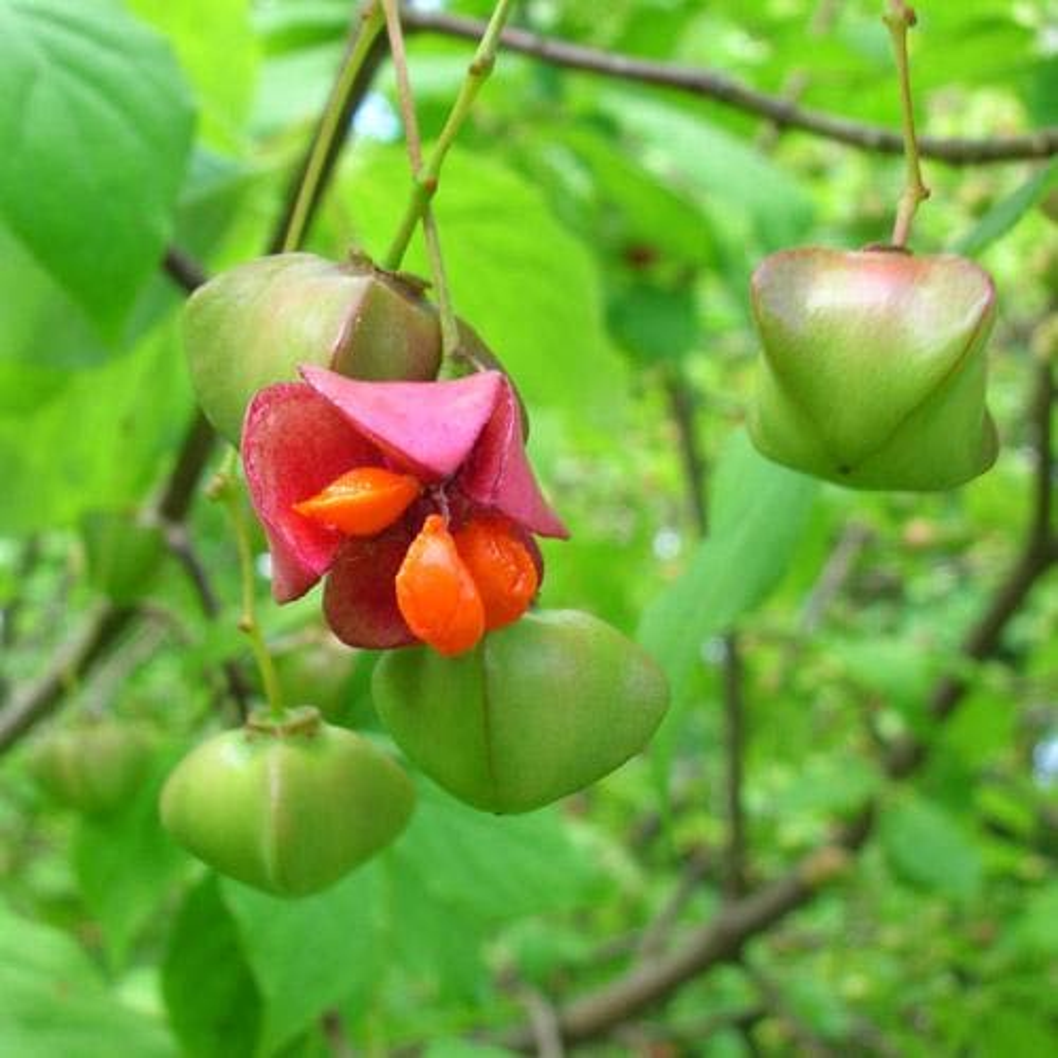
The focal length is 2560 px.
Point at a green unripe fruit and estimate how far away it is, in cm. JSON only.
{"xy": [523, 709], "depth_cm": 11.8}
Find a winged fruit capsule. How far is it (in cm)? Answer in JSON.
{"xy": [400, 506], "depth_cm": 11.3}
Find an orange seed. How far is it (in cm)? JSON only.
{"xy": [439, 591], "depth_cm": 11.1}
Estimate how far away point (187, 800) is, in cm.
13.7
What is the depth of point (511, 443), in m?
0.111
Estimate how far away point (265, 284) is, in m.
0.121
